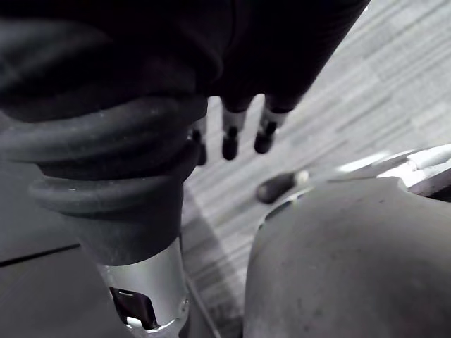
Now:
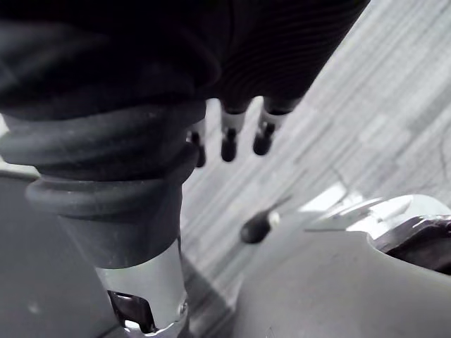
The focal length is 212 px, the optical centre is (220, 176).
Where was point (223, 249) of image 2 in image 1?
[236, 200]
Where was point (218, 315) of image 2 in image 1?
[214, 259]
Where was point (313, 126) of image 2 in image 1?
[368, 96]
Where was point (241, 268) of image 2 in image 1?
[249, 222]
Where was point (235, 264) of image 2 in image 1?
[244, 217]
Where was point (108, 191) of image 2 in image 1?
on the gripper
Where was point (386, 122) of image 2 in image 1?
[446, 111]
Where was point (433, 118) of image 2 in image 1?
out of view
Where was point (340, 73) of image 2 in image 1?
[416, 45]
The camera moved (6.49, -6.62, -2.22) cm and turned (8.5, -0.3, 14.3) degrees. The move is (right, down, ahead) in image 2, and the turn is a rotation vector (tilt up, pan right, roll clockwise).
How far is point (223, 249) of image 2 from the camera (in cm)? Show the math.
Match in image 1: (236, 200)
Lens distortion: small
Without the rotation = (236, 200) rotated by (-8.5, 0.3, -14.3) degrees = (247, 227)
Disparity in x = 247 - 223 = 24 px
Pixels from centre = 247 - 220 = 27 px
Depth = (focal length · move right - pixels from centre · move ahead) / disparity = (212 · 6.49 - 27 · (-2.22)) / 24 = (1375.88 - (-59.94)) / 24 = 1435.82 / 24 = 59.8 cm
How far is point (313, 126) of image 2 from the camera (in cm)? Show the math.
Match in image 1: (368, 96)
Lens distortion: small
Without the rotation = (368, 96) rotated by (-8.5, 0.3, -14.3) degrees = (342, 98)
Disparity in x = 342 - 313 = 29 px
Pixels from centre = 342 - 220 = 122 px
Depth = (focal length · move right - pixels from centre · move ahead) / disparity = (212 · 6.49 - 122 · (-2.22)) / 29 = (1375.88 - (-270.84)) / 29 = 1646.72 / 29 = 56.8 cm
